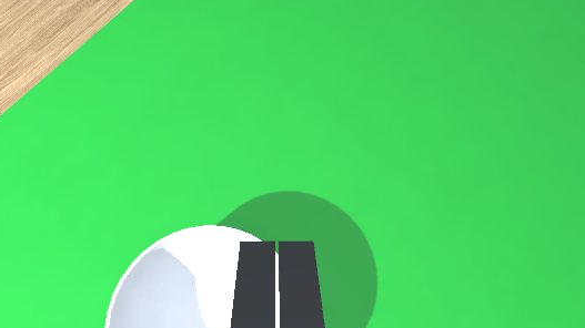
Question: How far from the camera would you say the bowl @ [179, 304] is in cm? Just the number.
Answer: 38.0

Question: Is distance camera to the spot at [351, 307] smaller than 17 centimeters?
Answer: no

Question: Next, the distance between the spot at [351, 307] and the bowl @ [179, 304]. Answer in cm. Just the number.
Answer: 16.3

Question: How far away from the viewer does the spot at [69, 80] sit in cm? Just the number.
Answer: 45.9

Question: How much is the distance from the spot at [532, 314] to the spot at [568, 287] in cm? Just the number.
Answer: 5.1

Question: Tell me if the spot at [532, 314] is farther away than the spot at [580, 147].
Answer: no

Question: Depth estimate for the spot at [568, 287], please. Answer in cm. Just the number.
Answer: 42.4

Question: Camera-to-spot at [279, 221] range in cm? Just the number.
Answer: 42.2

